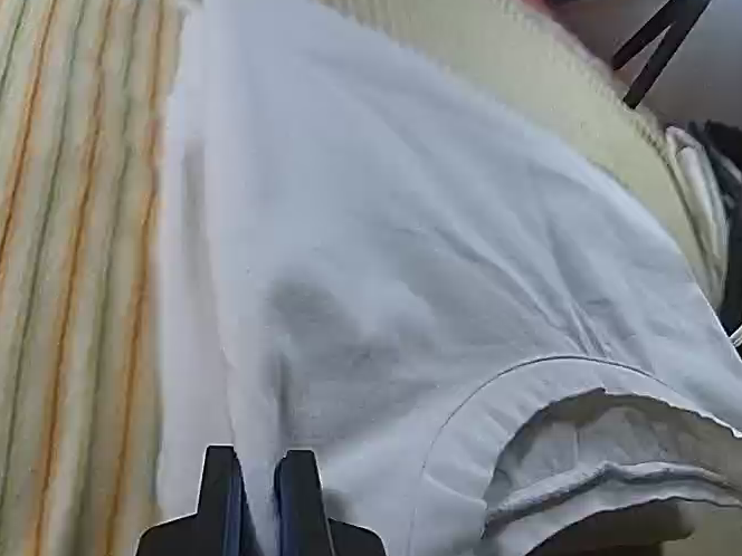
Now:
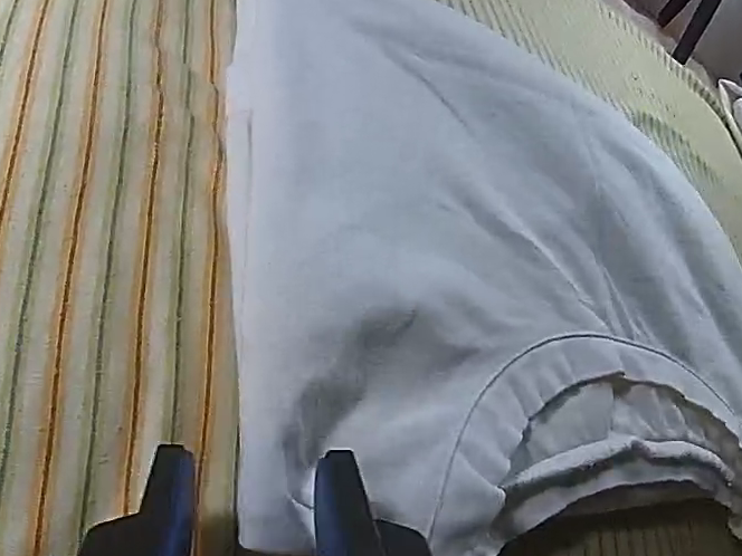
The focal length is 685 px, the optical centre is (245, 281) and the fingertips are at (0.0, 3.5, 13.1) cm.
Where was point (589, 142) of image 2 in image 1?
[546, 175]
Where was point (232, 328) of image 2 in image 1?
[158, 368]
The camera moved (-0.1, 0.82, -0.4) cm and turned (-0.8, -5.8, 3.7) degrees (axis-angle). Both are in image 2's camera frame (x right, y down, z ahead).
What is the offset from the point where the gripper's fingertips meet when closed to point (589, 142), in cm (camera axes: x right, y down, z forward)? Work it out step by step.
Match in image 1: (546, 175)
Lens distortion: too large to triangulate
Depth ≈ 22.5 cm
Right of the camera ≈ 12.6 cm
Down from the camera ≈ -5.1 cm
From the fingertips = (right, down, depth) − fingertips = (12.6, -5.1, 22.5) − (0.0, 3.5, 13.1) = (12.6, -8.6, 9.4) cm
If I closed now, would that point be between the fingertips? no
